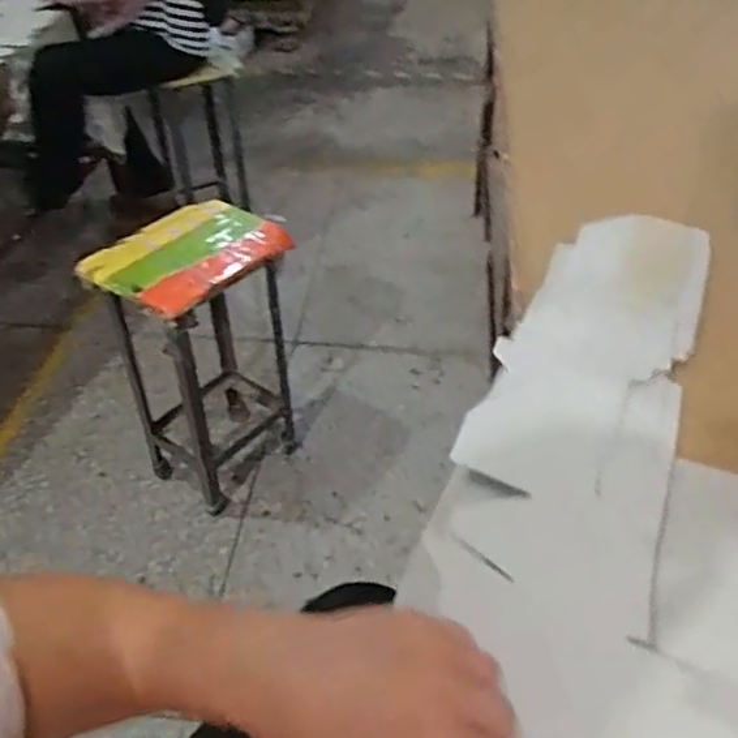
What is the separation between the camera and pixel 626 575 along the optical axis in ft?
2.032

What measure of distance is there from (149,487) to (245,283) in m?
0.536

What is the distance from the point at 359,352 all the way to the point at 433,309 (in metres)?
0.215

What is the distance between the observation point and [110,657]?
1.162 ft

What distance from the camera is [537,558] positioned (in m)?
0.632

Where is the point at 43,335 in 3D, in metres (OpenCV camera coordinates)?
(-0.841, -0.086, 1.911)

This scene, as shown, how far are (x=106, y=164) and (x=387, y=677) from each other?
2.233 metres

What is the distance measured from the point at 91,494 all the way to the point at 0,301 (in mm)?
729

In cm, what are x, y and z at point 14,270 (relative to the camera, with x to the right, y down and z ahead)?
(-94.7, -26.3, 197.6)

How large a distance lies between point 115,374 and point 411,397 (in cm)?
70.6

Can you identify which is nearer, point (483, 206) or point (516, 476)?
point (516, 476)

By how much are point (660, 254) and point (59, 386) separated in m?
1.343

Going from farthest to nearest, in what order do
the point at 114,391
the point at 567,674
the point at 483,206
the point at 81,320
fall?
the point at 483,206 → the point at 81,320 → the point at 114,391 → the point at 567,674

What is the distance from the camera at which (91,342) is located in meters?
1.876

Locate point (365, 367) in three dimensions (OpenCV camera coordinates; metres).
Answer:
(-0.008, -0.005, 1.815)

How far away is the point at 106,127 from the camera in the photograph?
1.808m

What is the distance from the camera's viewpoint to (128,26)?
5.428 ft

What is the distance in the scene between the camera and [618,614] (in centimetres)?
61.1

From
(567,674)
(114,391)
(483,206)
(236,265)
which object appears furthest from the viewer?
(483,206)

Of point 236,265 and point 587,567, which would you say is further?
point 236,265

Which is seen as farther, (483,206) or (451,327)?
(483,206)

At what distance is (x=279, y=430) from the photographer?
1575 mm

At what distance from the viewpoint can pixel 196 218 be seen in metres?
1.302
